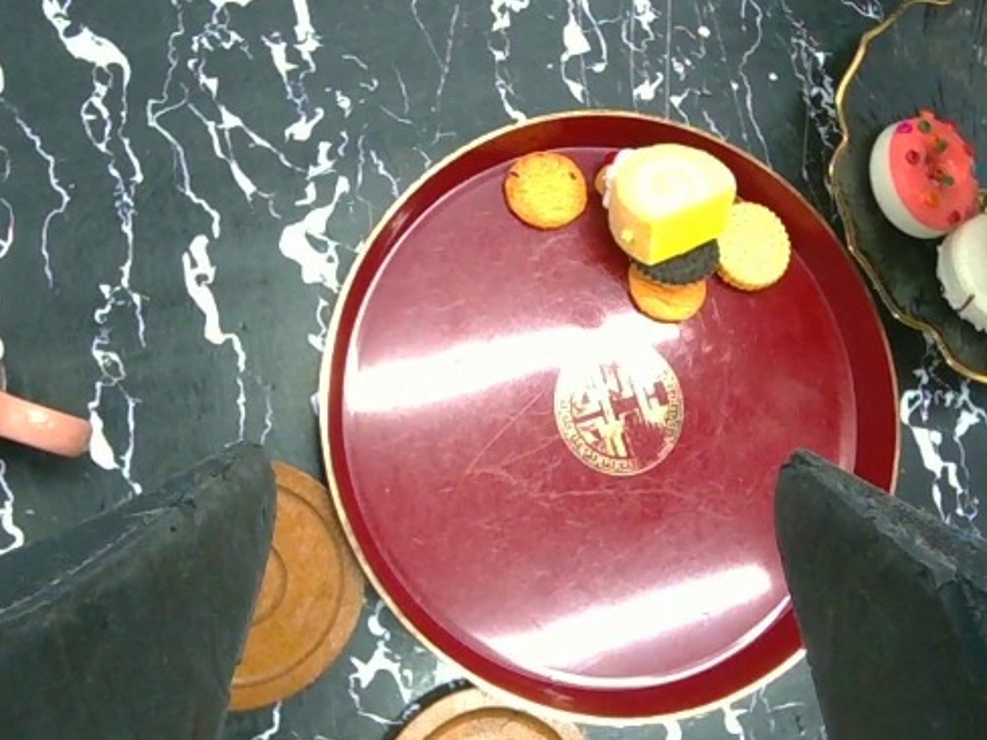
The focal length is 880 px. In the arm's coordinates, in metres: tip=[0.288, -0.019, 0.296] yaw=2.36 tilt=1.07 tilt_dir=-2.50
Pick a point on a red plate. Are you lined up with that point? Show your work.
Red plate: pixel (565, 435)
Spot straight below the gripper: (365, 488)
Error right in the image ≈ 0.098 m
Error up in the image ≈ 0.027 m
Image right, in the arm's axes = (cos(yaw), sin(yaw)) = (cos(2.36), sin(2.36)) = (-0.710, 0.704)
Image up, in the arm's axes = (-sin(yaw), cos(yaw)) = (-0.704, -0.710)
Move = error right × image right + error up × image up = 0.098 × (-0.710, 0.704) + 0.027 × (-0.704, -0.710) = (-0.089, 0.050) m
Target = tip + move = (0.288, -0.019) + (-0.089, 0.050) = (0.199, 0.031) m
Length of the move = √((-0.089)² + 0.050²) = 0.102 m
Lined up (within 0.02 m)? 0.102 ≥ 0.02, so no
